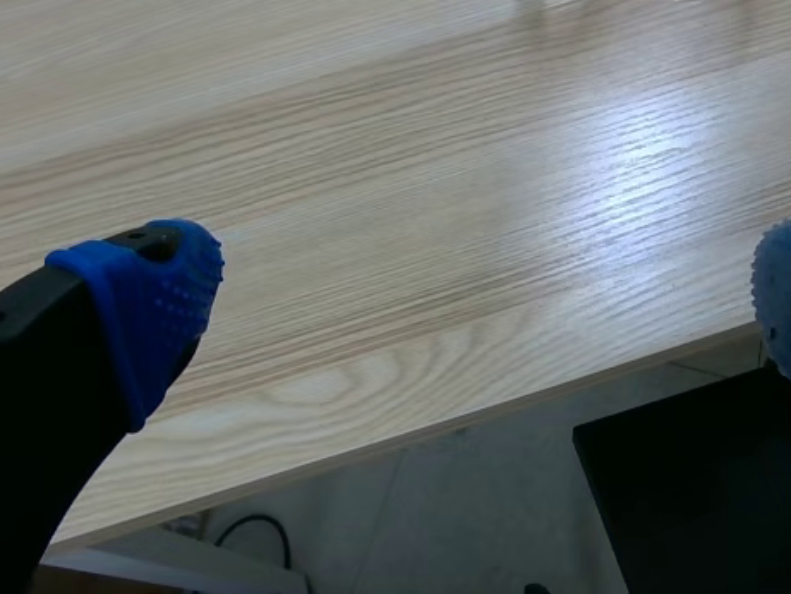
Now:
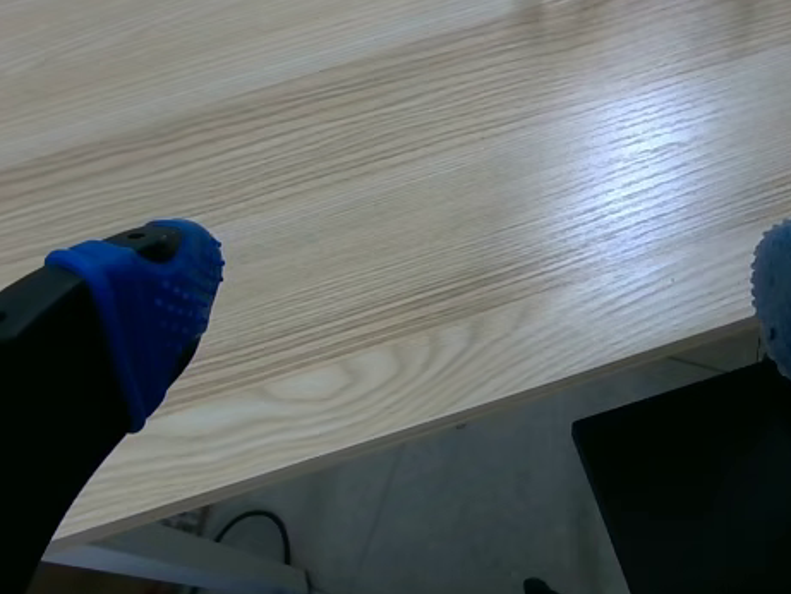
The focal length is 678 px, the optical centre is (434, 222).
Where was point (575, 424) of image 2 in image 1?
[576, 429]
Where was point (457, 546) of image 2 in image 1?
[457, 552]
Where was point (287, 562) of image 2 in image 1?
[287, 566]
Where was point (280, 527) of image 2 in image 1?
[280, 532]
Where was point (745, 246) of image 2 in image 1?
[747, 250]
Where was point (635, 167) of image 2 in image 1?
[636, 172]
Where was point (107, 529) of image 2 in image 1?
[109, 532]
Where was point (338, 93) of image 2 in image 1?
[341, 98]
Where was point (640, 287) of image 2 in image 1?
[642, 292]
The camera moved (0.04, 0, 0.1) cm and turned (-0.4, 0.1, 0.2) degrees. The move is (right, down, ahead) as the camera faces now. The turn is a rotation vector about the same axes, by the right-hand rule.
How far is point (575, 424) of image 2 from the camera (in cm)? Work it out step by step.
In image 1: (576, 429)
Lens distortion: small
Without the rotation = (576, 429) rotated by (0.4, -0.1, -0.2) degrees = (575, 423)
Disparity in y = 423 − 424 = -1 px, too small to triangulate
Depth by eye ≈ 48.4 cm
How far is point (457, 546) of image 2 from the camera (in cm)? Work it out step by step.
In image 1: (457, 552)
Lens distortion: small
Without the rotation = (457, 552) rotated by (0.4, -0.1, -0.2) degrees = (457, 546)
Disparity in x = 457 − 457 = 0 px, too small to triangulate
Depth by eye ≈ 87.4 cm
